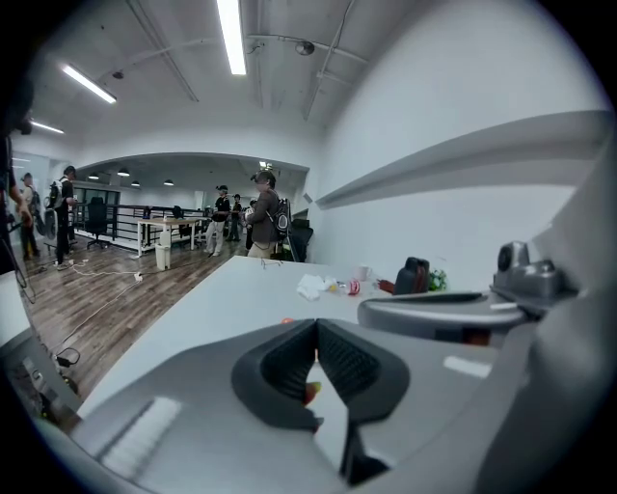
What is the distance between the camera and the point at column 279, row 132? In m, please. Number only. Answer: 2.296
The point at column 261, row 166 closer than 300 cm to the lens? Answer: no
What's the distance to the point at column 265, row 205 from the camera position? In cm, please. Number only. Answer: 145.6
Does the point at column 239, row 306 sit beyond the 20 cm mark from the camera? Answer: yes
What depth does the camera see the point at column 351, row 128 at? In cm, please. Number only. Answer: 135.0
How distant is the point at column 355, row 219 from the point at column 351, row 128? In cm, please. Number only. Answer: 106.2
